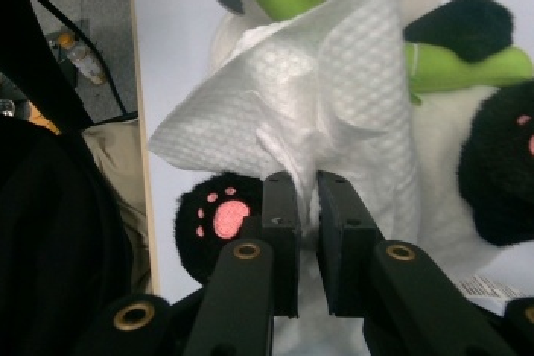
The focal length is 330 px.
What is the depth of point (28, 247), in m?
0.284
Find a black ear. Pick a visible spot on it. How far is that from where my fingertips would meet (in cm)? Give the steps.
Where the fingertips would meet: pixel (296, 193), depth: about 11.2 cm
Black ear: pixel (466, 26), depth: about 12.3 cm
Forward = object depth - fingertip depth = 12.3 - 11.2 = 1.1 cm
Right of the fingertips: about 6.5 cm
Down from the fingertips: about -6.2 cm
Distance = sqrt(forward^2 + right^2 + down^2) = sqrt(1.1^2 + 6.5^2 + (-6.2)^2) = 9.0 cm
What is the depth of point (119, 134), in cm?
38.4
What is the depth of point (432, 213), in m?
0.112
